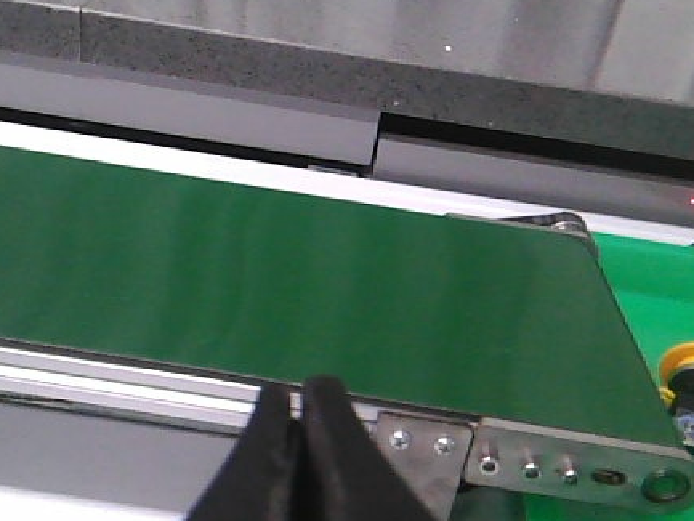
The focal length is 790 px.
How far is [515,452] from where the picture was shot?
0.285m

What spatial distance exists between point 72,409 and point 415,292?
15.3 centimetres

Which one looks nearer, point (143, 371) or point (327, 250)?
point (143, 371)

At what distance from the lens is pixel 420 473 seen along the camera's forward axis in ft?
0.967

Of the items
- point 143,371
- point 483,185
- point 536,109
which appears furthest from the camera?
point 483,185

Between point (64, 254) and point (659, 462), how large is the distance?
243mm

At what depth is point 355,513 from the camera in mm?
79

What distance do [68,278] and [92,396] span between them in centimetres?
5.6

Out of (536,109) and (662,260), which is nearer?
(662,260)

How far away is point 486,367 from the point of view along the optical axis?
1.019 feet

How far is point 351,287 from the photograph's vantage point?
0.343m

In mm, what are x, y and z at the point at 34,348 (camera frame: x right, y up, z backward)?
(-112, -32, -279)

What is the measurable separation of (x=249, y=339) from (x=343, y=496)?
222mm

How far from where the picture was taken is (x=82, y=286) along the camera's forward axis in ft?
1.024

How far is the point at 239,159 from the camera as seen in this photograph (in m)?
0.600

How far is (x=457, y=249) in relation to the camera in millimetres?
386

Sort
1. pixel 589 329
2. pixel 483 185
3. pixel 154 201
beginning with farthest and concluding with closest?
pixel 483 185
pixel 154 201
pixel 589 329

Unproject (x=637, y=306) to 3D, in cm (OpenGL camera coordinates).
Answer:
(17.7, -2.8, -50.0)

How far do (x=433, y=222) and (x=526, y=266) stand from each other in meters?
0.052

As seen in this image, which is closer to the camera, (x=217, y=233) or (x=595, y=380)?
(x=595, y=380)

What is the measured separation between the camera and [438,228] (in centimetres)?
40.2

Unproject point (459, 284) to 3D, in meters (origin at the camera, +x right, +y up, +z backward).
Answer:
(0.050, -0.011, -0.360)

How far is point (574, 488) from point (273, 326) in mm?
123
